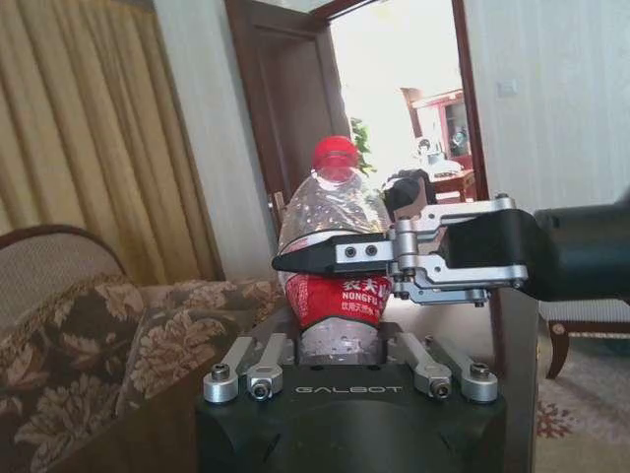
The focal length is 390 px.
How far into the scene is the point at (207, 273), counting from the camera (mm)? 2853 millimetres
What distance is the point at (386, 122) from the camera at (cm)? 282.2 centimetres
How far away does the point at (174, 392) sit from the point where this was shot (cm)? 52.3 centimetres
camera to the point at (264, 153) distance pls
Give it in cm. 206.6 centimetres
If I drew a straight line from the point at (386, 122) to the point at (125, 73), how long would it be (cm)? 178.5 centimetres
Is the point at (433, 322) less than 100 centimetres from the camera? Yep
